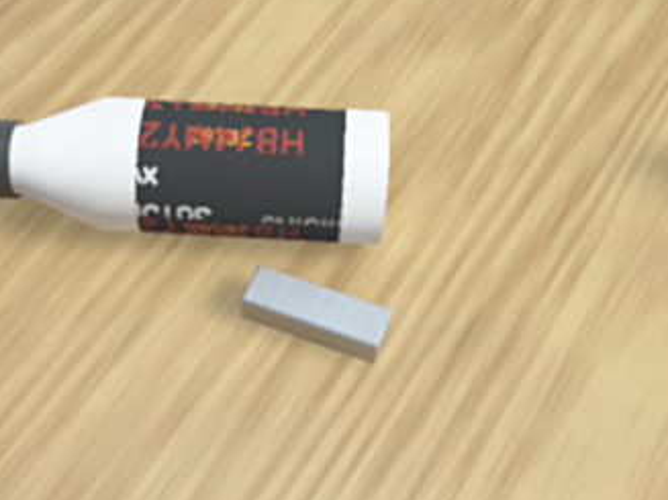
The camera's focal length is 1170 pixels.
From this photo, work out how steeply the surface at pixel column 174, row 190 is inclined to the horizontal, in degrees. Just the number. 59
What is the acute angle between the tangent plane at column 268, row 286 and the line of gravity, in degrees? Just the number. 90
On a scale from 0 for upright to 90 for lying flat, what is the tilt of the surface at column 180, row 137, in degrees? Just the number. 77
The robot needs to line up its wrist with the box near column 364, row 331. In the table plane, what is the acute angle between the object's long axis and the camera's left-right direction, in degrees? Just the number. 21
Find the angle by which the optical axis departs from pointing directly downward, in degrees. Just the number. 36
